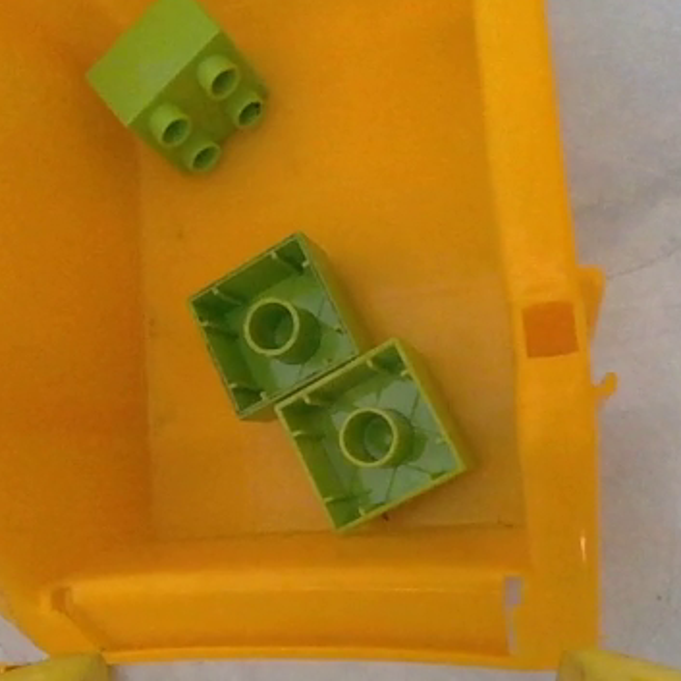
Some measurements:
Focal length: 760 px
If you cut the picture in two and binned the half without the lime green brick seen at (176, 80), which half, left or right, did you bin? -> right
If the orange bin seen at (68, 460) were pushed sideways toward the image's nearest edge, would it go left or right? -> left
